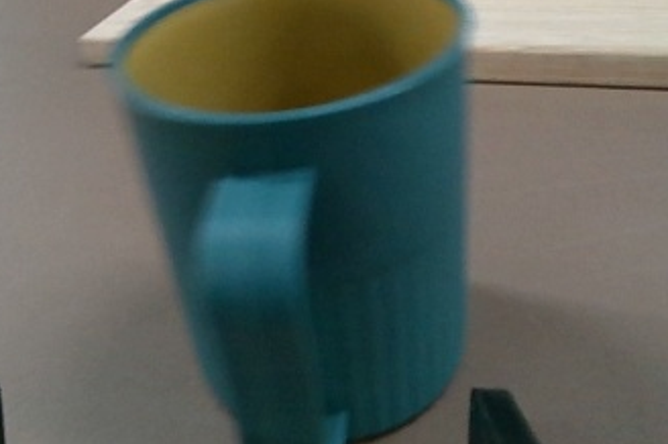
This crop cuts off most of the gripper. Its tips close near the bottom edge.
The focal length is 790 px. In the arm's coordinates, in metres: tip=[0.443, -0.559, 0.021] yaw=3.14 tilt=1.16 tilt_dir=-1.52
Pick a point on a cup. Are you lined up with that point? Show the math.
Cup: pixel (302, 206)
Spot straight below the gripper: (235, 433)
Offset right in the picture ≈ 0.020 m
Offset up in the picture ≈ 0.009 m
Picture right, in the arm's axes = (cos(yaw), sin(yaw)) = (cos(3.14), sin(3.14)) = (-1.000, 0.002)
Picture up, in the arm's axes = (-sin(yaw), cos(yaw)) = (-0.002, -1.000)
Move = offset right × picture right + offset up × picture up = 0.020 × (-1.000, 0.002) + 0.009 × (-0.002, -1.000) = (-0.020, -0.009) m
New position = tip + move = (0.443, -0.559) + (-0.020, -0.009) = (0.423, -0.568) m
Length of the move = √((-0.020)² + (-0.009)²) = 0.022 m
Lined up (within 0.02 m)? 0.022 ≥ 0.02, so no
